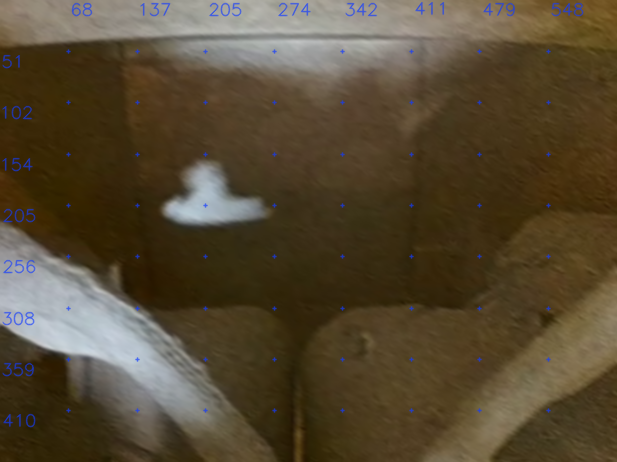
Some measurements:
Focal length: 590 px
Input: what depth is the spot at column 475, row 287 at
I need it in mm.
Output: About 155 mm.
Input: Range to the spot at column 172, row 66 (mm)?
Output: About 139 mm.
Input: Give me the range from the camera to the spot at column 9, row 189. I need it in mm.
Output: About 148 mm.
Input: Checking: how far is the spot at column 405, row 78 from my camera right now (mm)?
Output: About 140 mm.
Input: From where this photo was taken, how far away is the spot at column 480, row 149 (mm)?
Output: About 145 mm.
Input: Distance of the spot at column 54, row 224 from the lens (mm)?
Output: About 153 mm.
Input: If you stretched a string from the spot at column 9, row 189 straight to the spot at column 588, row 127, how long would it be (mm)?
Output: About 157 mm.
